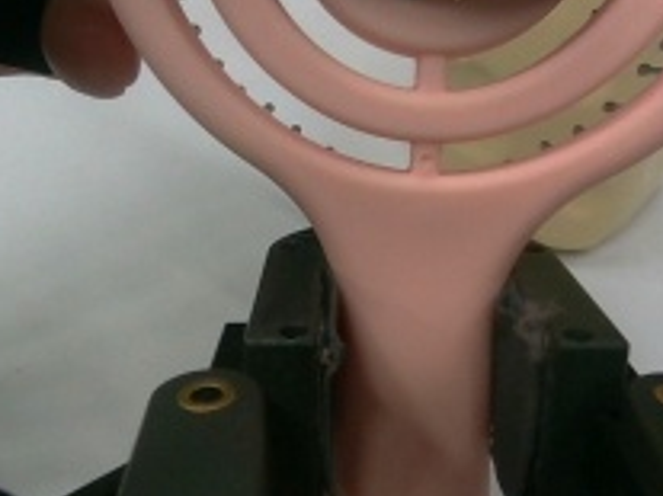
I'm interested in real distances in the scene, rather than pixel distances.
Between point 651,289 and point 235,200, what's the distance? Roughly is fine. 165 mm
What is the depth value of point 286,372? Roughly is fine. 71 mm
What depth would a depth sensor at the camera report for point 235,200? Roughly is fine. 290 mm
Tell me how far into the scene point 328,200 sits, measured from the camera. Roughly is fine. 72 mm
is point 466,11 more distant from the lens than point 482,452
Answer yes or no. no
distance point 482,452 and point 466,11
Roughly is fine. 53 mm
Which is closer: point 530,436, point 651,289? point 530,436
Point 328,200 is how far from point 286,372? Roughly is fine. 18 mm
